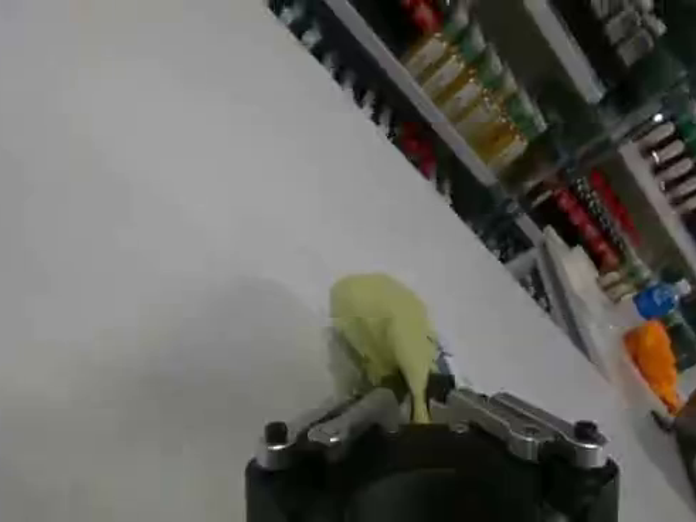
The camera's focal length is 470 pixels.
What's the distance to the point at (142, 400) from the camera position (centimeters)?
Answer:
18.2 cm
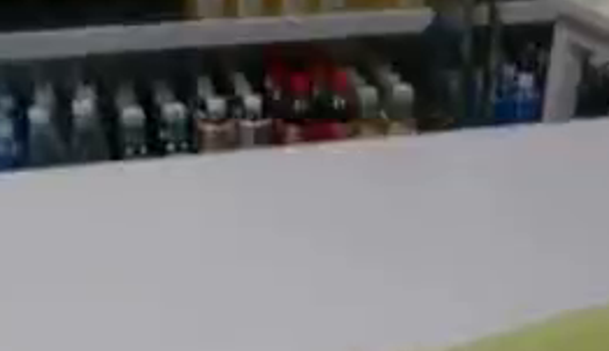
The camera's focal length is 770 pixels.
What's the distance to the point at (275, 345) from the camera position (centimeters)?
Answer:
40.5 cm
